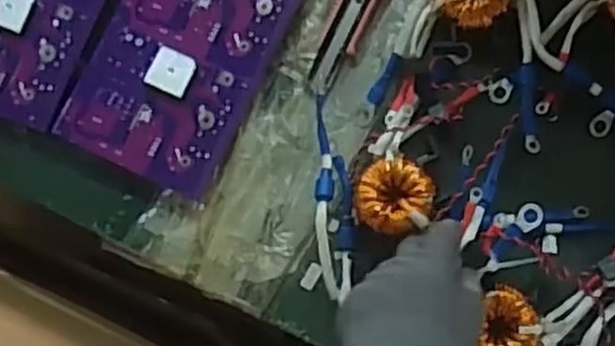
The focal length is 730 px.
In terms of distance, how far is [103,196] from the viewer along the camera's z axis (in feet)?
2.015

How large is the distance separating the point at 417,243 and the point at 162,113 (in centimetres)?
23.1

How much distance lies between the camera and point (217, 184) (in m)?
0.588

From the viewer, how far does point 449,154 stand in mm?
559

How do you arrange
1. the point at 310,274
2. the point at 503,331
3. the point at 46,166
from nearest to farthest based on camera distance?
the point at 503,331 < the point at 310,274 < the point at 46,166

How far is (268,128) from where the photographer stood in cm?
59.2

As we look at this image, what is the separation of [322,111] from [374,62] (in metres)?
0.060

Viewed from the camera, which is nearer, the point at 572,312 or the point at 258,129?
the point at 572,312

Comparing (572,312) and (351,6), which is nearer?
(572,312)

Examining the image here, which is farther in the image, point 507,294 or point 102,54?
point 102,54

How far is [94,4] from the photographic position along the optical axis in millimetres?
616

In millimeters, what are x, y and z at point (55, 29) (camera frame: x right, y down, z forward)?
(-195, -112, 615)

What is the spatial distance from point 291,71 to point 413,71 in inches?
3.89

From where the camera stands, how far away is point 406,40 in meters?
0.570

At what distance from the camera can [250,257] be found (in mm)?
582

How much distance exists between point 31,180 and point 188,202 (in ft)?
0.448

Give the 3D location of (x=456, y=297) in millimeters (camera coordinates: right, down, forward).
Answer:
(93, 78, 446)

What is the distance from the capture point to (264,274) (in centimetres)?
57.9

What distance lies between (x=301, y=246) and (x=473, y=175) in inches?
5.93

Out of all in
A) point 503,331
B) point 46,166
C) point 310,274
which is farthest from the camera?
point 46,166

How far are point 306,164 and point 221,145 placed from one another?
0.218 feet

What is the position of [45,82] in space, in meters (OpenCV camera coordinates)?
(-0.202, -0.070, 0.612)

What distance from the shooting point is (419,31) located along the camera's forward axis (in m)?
0.565
